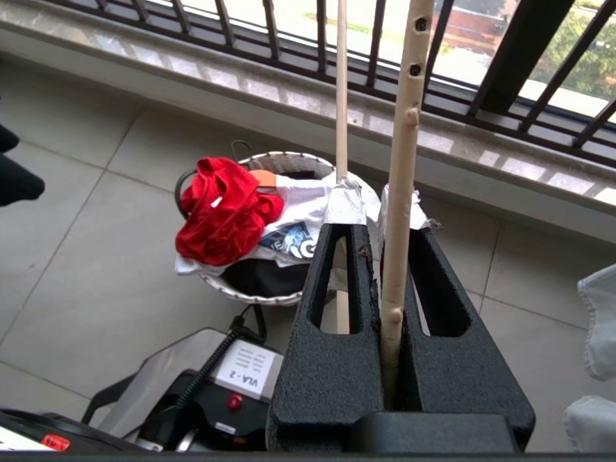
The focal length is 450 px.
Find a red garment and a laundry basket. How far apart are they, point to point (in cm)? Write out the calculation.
Red garment: at (218, 237), depth ≈ 88.7 cm
Laundry basket: at (283, 162), depth ≈ 105.8 cm
Offset across the image ≈ 19.9 cm
Depth offset = 105.8 - 88.7 = 17.1 cm
Total distance = √(offset across the image² + depth offset²) = √(19.9² + 17.1²) = 26.2 cm
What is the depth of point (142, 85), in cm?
134.1
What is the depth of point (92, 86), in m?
1.50
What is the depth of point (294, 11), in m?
1.04
